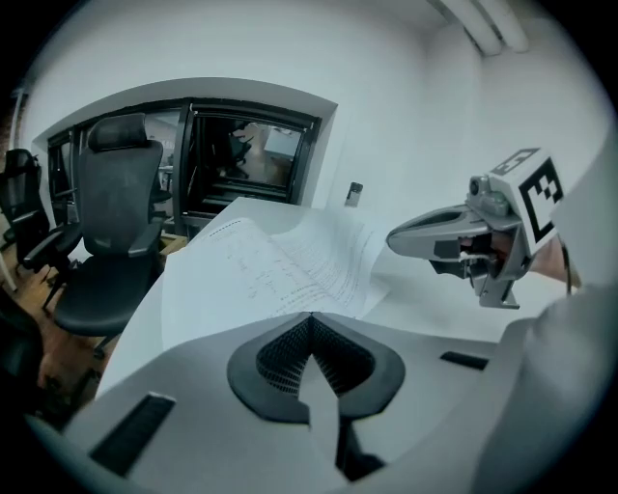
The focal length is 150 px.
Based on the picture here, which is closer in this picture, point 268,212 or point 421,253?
point 421,253

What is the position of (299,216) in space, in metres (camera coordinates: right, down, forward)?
(-0.042, -0.113, 0.596)

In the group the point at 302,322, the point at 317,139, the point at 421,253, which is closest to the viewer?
the point at 302,322

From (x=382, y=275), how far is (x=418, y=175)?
888mm

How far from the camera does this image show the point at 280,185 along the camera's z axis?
164.0 centimetres

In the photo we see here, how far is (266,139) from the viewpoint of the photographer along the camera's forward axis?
137.3cm

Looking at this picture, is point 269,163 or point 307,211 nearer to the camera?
point 307,211

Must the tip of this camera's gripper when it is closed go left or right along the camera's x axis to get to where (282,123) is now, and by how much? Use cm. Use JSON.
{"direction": "left", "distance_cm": 19.3}

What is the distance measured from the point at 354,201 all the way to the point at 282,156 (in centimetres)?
120.4

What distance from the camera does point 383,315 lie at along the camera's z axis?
0.20 meters

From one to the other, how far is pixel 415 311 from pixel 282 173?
5.691ft

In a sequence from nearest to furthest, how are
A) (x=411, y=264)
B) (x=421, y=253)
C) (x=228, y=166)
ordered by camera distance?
(x=421, y=253) < (x=411, y=264) < (x=228, y=166)

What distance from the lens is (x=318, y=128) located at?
849mm

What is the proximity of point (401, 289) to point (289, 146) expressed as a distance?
172.6 centimetres

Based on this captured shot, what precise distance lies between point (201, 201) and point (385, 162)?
1.52m

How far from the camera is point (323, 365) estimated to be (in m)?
0.09

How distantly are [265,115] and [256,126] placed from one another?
0.73m

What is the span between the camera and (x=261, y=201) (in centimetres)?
70.9

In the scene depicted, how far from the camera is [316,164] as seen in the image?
836 mm

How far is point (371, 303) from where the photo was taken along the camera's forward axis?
21.5 centimetres

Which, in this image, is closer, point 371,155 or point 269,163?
point 371,155

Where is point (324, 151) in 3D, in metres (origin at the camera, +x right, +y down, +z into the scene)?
(0.081, -0.503, 0.718)

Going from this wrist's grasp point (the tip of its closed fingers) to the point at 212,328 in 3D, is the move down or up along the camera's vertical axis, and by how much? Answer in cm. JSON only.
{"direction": "down", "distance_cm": 3.7}

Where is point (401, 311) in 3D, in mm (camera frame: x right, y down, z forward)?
(154, 114, 210)

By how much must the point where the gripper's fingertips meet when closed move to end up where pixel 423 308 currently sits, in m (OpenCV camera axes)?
(0.207, 0.070, 0.113)

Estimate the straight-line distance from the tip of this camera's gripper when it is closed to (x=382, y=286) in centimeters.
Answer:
20.7

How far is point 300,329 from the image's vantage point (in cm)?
9.0
